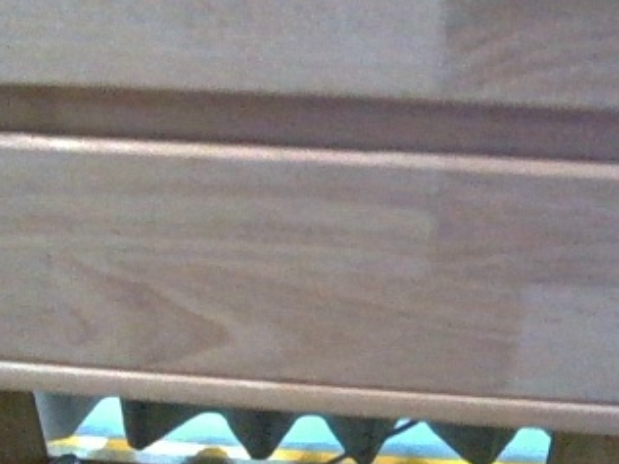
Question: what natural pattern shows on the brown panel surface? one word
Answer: Grain

Question: Which is further into the scene, point <179, 34> or point <134, 341>?
Answer: point <134, 341>

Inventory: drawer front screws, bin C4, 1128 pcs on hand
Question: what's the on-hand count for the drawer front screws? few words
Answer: 1128 pcs

Question: Say which is nearer to the lens: point <465, 136> or point <155, 365>.
Answer: point <465, 136>

Question: what depth is the spot at <251, 269> at
Use centimetres. Digits only.
Answer: 41

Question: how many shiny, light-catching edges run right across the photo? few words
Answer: Two edges

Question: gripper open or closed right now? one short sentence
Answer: I can't tell, because no gripper fingers are clearly visible.

